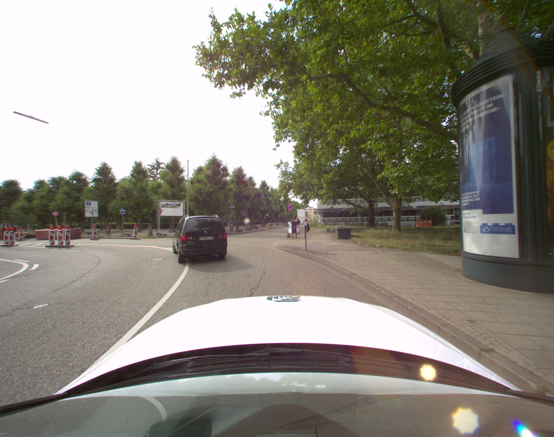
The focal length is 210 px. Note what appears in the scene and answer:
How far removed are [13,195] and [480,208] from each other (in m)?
76.6

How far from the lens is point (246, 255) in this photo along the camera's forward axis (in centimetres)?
885

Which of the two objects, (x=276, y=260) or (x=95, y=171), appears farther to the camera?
(x=95, y=171)

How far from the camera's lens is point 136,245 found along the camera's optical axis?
15125 mm

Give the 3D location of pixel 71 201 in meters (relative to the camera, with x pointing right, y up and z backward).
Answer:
(-34.93, 2.58, -34.56)

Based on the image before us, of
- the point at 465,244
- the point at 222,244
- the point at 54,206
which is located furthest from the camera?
the point at 54,206

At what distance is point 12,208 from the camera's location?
44987mm

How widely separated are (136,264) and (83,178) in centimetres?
4113

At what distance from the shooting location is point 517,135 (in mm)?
3871

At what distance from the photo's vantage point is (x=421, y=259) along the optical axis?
258 inches

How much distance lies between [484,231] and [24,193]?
63483 mm

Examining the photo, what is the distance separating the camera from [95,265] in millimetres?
7835

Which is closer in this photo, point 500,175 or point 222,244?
point 500,175

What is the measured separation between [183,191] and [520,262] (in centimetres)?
3243

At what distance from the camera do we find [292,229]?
16136mm

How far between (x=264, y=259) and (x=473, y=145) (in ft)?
21.4

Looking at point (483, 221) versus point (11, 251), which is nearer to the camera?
point (483, 221)

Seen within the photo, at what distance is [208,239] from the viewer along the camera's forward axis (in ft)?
23.9

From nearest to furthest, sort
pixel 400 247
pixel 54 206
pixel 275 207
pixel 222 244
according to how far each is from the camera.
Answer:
pixel 222 244, pixel 400 247, pixel 54 206, pixel 275 207

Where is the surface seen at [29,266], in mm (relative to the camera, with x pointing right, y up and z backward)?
(-9740, -1894, -8042)

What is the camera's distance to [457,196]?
5.03m

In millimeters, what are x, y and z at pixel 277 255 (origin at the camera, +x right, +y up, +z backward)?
(-120, -1556, -8499)

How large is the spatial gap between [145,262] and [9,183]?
67.9 meters
